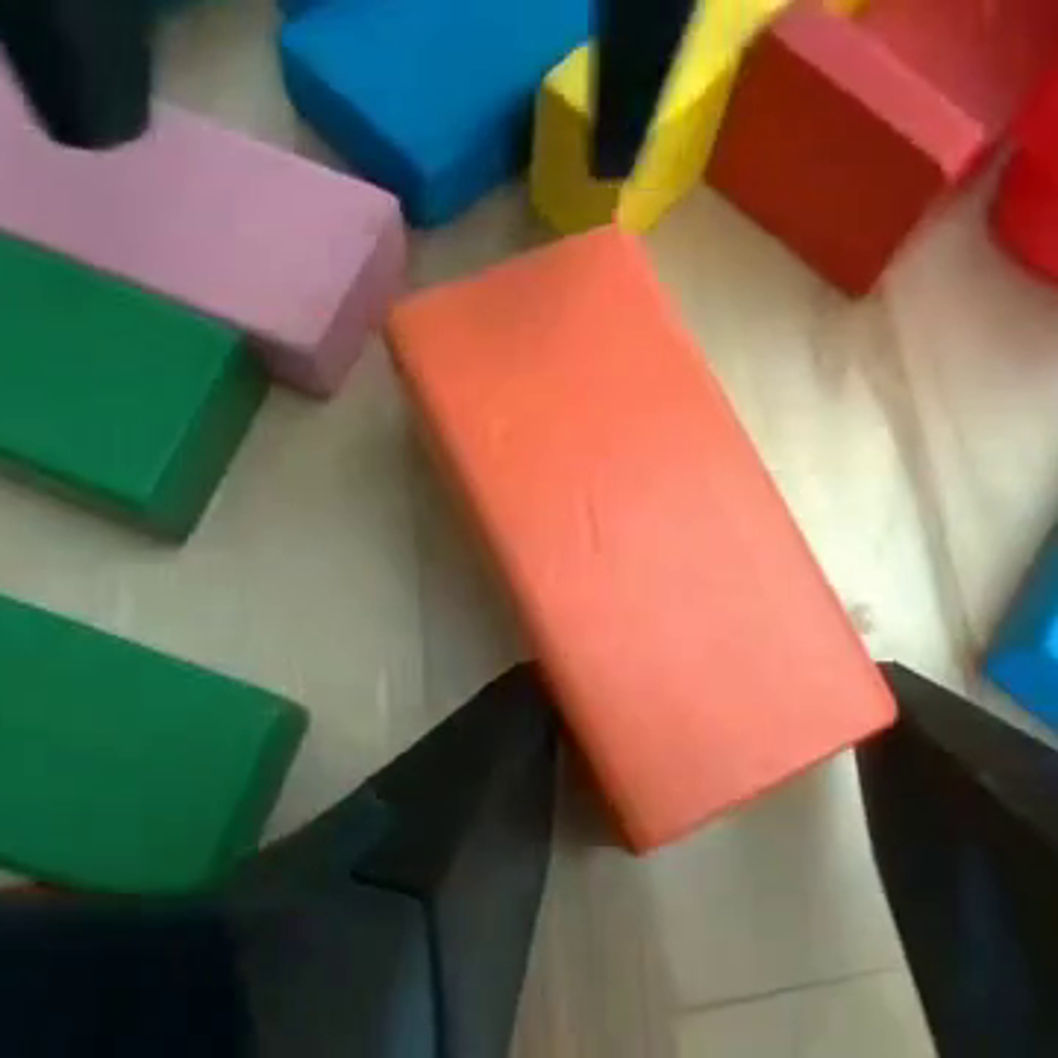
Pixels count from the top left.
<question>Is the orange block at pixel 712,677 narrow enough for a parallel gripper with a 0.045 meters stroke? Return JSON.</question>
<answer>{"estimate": true}</answer>
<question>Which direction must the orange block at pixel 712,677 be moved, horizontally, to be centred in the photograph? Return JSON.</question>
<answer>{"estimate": "left"}</answer>
